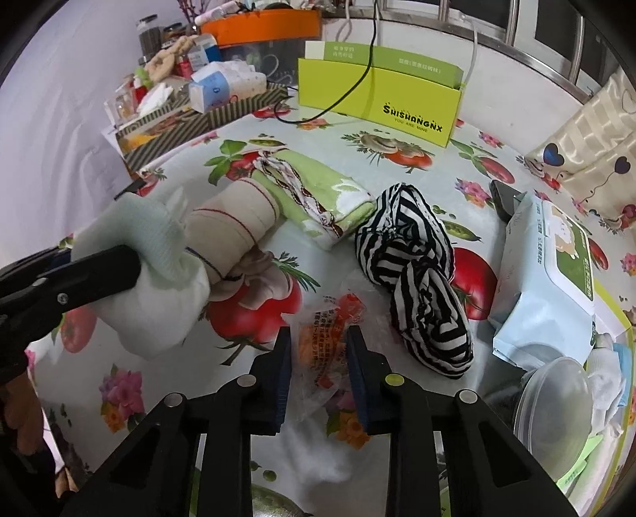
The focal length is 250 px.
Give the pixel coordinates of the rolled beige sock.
234,226

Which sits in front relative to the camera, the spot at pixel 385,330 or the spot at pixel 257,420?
The spot at pixel 257,420

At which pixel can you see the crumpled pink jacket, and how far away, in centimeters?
I can't spot any crumpled pink jacket.

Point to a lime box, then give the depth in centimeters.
377,95, 29 cm

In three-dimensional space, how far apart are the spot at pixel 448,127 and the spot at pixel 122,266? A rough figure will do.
38 cm

